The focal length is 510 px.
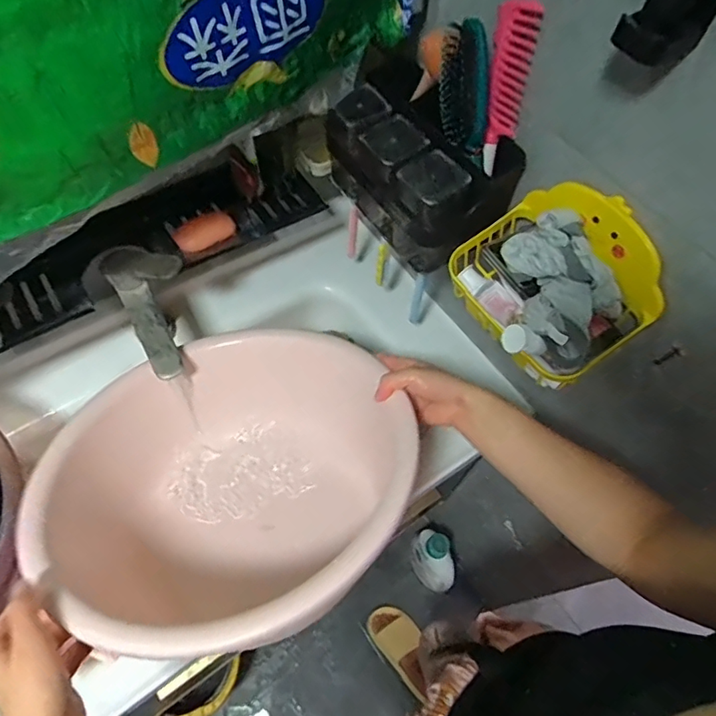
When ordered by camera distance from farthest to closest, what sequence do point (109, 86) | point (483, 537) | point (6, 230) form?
point (483, 537) > point (6, 230) > point (109, 86)

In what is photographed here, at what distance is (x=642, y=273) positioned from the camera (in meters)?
0.488

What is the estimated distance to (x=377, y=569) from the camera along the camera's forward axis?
1.361m

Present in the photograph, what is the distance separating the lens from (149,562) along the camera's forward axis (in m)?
0.567

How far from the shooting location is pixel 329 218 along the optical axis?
2.872 ft

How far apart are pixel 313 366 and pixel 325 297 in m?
0.251

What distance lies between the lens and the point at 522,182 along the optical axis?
56.0 cm

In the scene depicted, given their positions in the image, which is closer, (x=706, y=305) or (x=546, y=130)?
(x=706, y=305)

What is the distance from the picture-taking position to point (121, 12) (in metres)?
0.369

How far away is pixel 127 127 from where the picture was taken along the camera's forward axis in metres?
0.438

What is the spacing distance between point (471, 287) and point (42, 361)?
0.602 meters

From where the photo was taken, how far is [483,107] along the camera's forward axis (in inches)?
20.16

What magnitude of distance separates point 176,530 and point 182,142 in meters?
0.432

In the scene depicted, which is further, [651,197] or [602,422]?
[602,422]

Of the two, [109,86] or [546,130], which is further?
[546,130]

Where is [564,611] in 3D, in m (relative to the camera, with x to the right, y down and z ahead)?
(0.562, 0.691, 1.384)

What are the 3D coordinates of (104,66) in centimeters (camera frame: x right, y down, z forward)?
(-19.5, -22.4, 39.0)

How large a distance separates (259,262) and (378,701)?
1.079 m

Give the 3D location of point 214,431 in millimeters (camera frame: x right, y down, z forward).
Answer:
(-202, 104, 717)

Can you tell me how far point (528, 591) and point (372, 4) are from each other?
1.204m

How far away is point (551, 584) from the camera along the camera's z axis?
1155 mm

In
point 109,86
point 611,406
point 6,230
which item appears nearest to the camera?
point 109,86

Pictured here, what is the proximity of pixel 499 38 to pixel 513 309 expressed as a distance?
27.2 centimetres
